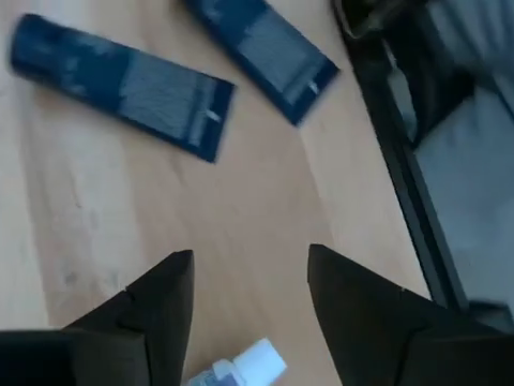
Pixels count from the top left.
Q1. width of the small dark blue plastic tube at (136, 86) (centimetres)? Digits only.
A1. 3.2

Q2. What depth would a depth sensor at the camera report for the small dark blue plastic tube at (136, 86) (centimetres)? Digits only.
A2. 15.7

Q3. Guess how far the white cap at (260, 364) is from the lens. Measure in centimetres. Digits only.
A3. 13.9

